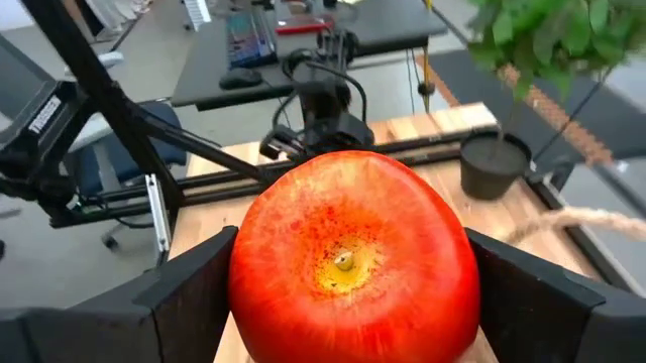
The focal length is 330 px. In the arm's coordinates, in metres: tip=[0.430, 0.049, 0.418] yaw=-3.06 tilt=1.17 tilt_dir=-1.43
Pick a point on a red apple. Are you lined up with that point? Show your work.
Red apple: at (351, 257)
Spot straight below the gripper: (351, 238)
Offset right in the image: about -0.001 m
Offset up in the image: about -0.020 m
Image right, in the arm's axes = (cos(yaw), sin(yaw)) = (cos(-3.06), sin(-3.06)) = (-0.997, -0.082)
Image up, in the arm's axes = (-sin(yaw), cos(yaw)) = (0.082, -0.997)
Move = offset right * image right + offset up * image up = -0.001 * (-0.997, -0.082) + (-0.020) * (0.082, -0.997) = (-0.001, 0.020) m
Goal = tip + move = (0.430, 0.049) + (-0.001, 0.020) = (0.429, 0.069) m
Distance to move = sqrt((-0.001)^2 + 0.020^2) = 0.02002 m
Lined up (within 0.02 m)? 0.02002 >= 0.02, so no
